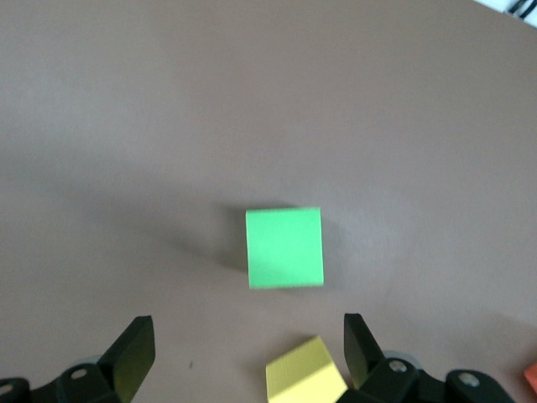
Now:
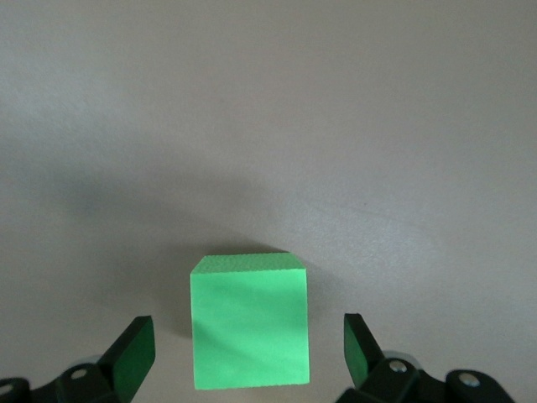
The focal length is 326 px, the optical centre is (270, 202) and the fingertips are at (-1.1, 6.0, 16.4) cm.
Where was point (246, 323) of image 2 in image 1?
[282, 245]
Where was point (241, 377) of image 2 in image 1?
[279, 279]
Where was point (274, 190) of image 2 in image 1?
[296, 165]
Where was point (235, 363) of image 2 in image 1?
[275, 271]
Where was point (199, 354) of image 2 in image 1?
[251, 265]
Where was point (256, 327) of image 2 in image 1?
[288, 248]
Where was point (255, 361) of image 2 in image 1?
[288, 269]
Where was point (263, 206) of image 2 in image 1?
[288, 177]
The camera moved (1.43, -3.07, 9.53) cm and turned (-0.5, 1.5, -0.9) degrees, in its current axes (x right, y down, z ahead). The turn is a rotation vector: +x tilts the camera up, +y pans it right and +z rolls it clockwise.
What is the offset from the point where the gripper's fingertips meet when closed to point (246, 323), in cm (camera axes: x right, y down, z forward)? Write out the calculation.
Match in image 1: (282, 245)
Lens distortion: small
Without the rotation = (282, 245) rotated by (0.5, -1.5, 0.9) degrees = (273, 242)
Parallax in y = 242 - 323 = -81 px
Pixels from centre = 242 - 202 = 40 px
Depth = (focal length * move down - pixels from centre * move ahead) / parallax = (326 * (-3.07) - 40 * 9.53) / (-81) = (-1000.82 - 381.2) / (-81) = -1382.02 / (-81) = 17.1 cm
Right of the camera = (x - centre x) * depth / focal length = (246 - 270) * 17.1 / 326 = -1.3 cm
Down from the camera = (y - centre y) * depth / focal length = (323 - 202) * 17.1 / 326 = 6.3 cm
Offset = (right, down, depth) - fingertips = (-1.3, 6.3, 17.1) - (-1.1, 6.0, 16.4) = (-0.2, 0.3, 0.7) cm
If I closed now, would that point be between the fingertips? maybe
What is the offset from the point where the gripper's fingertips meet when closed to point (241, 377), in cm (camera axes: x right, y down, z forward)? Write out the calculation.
Match in image 1: (279, 279)
Lens distortion: small
Without the rotation = (279, 279) rotated by (0.5, -1.5, 0.9) degrees = (269, 276)
Parallax in y = 276 - 377 = -101 px
Pixels from centre = 276 - 202 = 74 px
Depth = (focal length * move down - pixels from centre * move ahead) / parallax = (326 * (-3.07) - 74 * 9.53) / (-101) = (-1000.82 - 705.22) / (-101) = -1706.04 / (-101) = 16.9 cm
Right of the camera = (x - centre x) * depth / focal length = (241 - 270) * 16.9 / 326 = -1.5 cm
Down from the camera = (y - centre y) * depth / focal length = (377 - 202) * 16.9 / 326 = 9.1 cm
Offset = (right, down, depth) - fingertips = (-1.5, 9.1, 16.9) - (-1.1, 6.0, 16.4) = (-0.4, 3.1, 0.5) cm
If I closed now, would that point be between the fingertips? no
